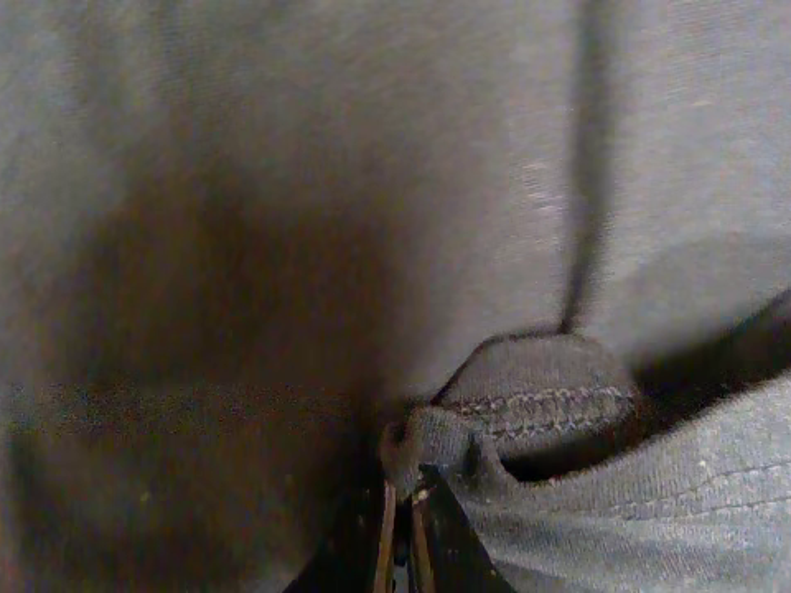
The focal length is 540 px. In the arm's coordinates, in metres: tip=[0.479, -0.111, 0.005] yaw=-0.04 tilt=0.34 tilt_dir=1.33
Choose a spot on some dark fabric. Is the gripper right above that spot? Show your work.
Dark fabric: pixel (266, 196)
Going straight down, the gripper lands at: (398, 464)
Gap right in the picture ≈ -0.024 m
Gap up in the picture ≈ 0.051 m
Picture right, in the arm's axes = (cos(yaw), sin(yaw)) = (cos(-0.04), sin(-0.04)) = (0.999, -0.040)
Picture up, in the arm's axes = (-sin(yaw), cos(yaw)) = (0.040, 0.999)
Move = gap right × picture right + gap up × picture up = -0.024 × (0.999, -0.040) + 0.051 × (0.040, 0.999) = (-0.022, 0.052) m
Goal = tip + move = (0.479, -0.111) + (-0.022, 0.052) = (0.457, -0.059) m
Distance to move = √((-0.022)² + 0.052²) = 0.056 m
Lined up (within 0.02 m)? 0.056 ≥ 0.02, so no
